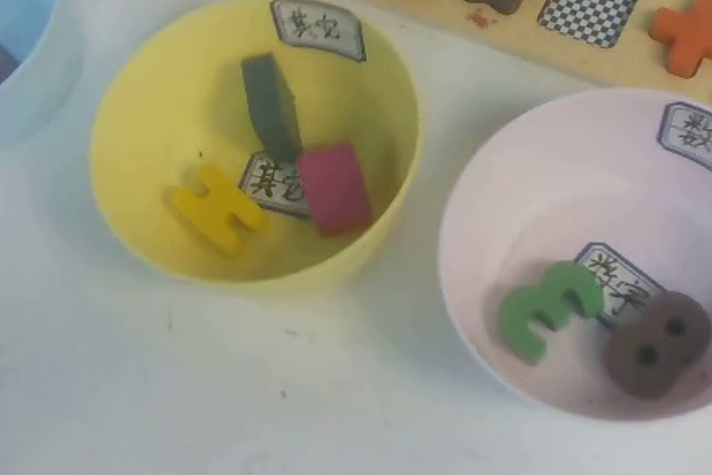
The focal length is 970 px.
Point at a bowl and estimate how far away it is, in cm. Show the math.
Position in the image: (543, 197)
Edge pixels: (623, 89), (623, 420)
Apparent span = 420 - 89 = 331 px
True span: about 11.3 cm
Distance = focal length * true span / apparent span = 970 * 11.3 / 331 = 33.1 cm
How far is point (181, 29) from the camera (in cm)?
36.7
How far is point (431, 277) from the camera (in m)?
0.367
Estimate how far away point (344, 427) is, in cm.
34.9
